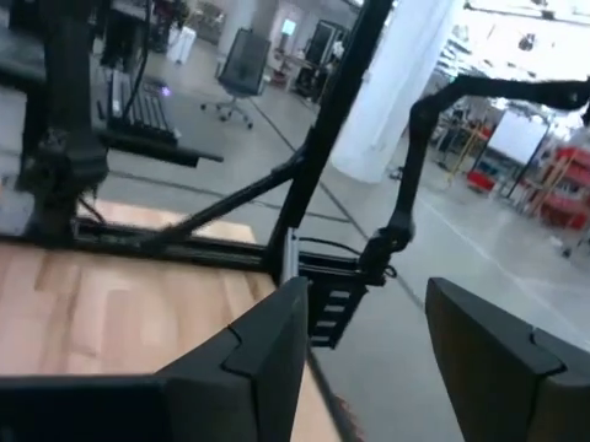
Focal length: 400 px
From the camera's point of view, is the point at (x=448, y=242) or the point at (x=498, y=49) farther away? The point at (x=498, y=49)
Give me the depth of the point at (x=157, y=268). 0.67 metres
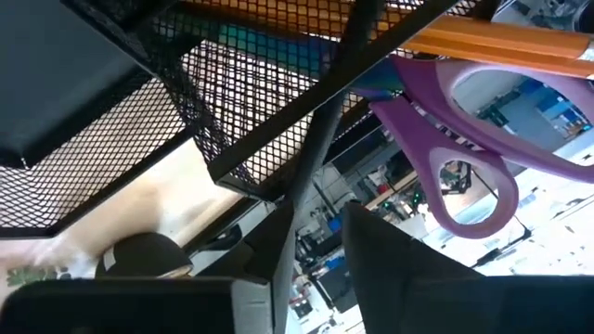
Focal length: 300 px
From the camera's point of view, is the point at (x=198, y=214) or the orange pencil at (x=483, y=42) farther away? The point at (x=198, y=214)
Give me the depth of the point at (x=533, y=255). 3.21 metres
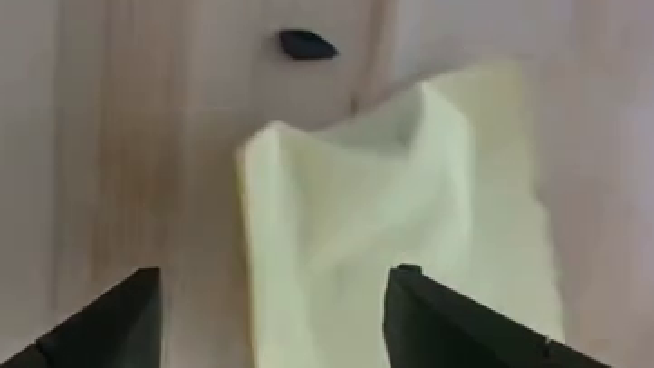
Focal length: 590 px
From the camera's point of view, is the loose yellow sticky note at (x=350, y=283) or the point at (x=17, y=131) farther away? The loose yellow sticky note at (x=350, y=283)
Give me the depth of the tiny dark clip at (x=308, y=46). 0.13 metres
